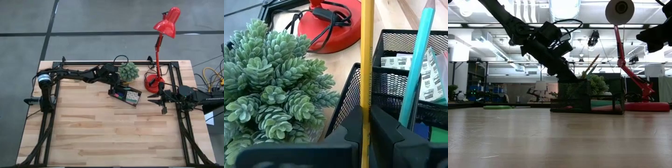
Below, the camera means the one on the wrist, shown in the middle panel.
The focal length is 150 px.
more distant: the teal pen seen at <416, 70> or the spiky green plant seen at <263, 84>: The spiky green plant
point-to-point distance the yellow pencil seen at <366, 55>–the point at <447, 60>: 15 centimetres
the point at <263, 85> depth: 13 centimetres
the yellow pencil seen at <366, 55> camera distance: 10 centimetres
the shaft seen at <365, 105> distance from viewpoint: 10 centimetres
the point at <447, 128> observed depth: 15 centimetres
d(the shaft seen at <365, 105>, the teal pen seen at <416, 70>): 4 centimetres
nearer of the point at <447, 60> and the point at <354, 48>: The point at <447, 60>
